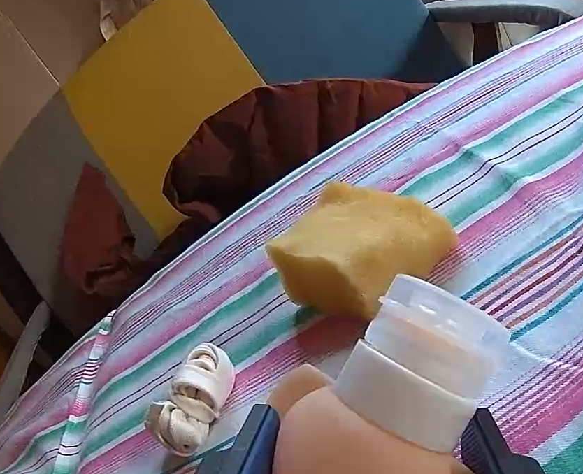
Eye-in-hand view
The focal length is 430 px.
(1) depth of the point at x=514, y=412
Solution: 10.6 cm
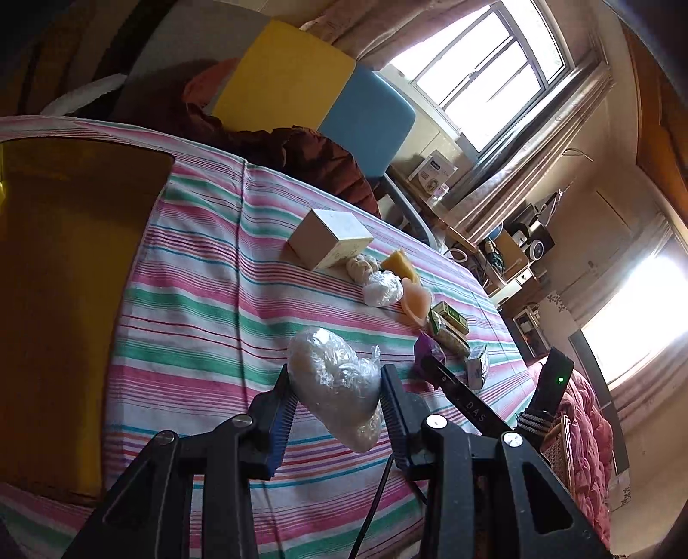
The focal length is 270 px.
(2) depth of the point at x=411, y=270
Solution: 40.8 cm
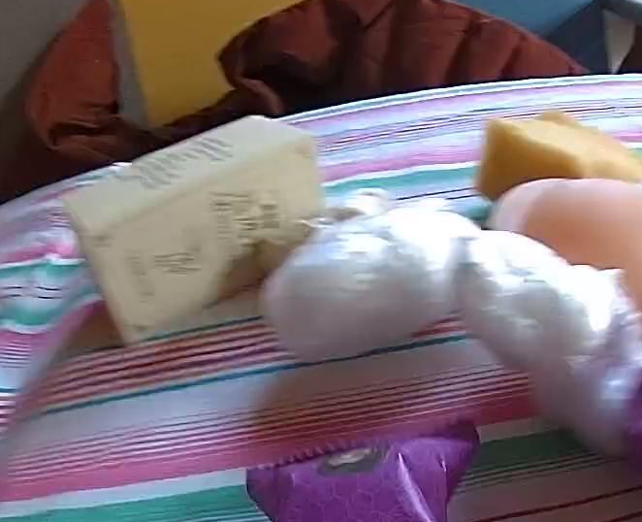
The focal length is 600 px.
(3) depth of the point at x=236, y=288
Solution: 23.4 cm
